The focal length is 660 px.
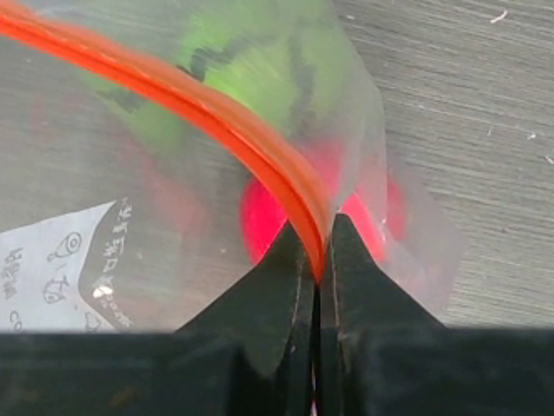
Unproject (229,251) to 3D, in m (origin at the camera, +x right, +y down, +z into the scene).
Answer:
(-0.025, 0.023, 0.367)

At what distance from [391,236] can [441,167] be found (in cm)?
4.9

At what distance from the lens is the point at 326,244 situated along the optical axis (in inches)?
4.75

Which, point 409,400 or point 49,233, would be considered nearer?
point 409,400

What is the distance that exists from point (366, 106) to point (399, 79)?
0.025 m

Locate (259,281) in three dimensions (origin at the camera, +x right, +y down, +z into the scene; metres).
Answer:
(-0.003, 0.011, 0.103)

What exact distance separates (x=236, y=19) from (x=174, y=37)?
0.120 feet

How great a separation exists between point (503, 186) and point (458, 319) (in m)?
0.081

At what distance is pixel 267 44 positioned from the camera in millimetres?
371

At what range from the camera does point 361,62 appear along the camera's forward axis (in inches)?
14.43

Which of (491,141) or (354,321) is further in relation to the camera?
(491,141)

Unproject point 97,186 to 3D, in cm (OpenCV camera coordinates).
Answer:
(-9.6, -1.2, 36.3)

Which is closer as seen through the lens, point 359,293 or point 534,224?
point 359,293

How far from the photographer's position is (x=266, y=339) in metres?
0.080

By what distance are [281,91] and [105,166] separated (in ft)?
0.342

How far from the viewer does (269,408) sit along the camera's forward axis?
5.0 cm

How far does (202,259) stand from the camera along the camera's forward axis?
36.7cm

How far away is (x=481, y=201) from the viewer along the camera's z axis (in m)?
0.371

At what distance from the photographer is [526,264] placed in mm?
373

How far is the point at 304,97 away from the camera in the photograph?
14.48 inches

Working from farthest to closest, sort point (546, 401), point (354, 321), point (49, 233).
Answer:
point (49, 233), point (354, 321), point (546, 401)

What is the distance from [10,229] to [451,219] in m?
0.241

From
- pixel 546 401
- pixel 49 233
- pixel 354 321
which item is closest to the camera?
pixel 546 401
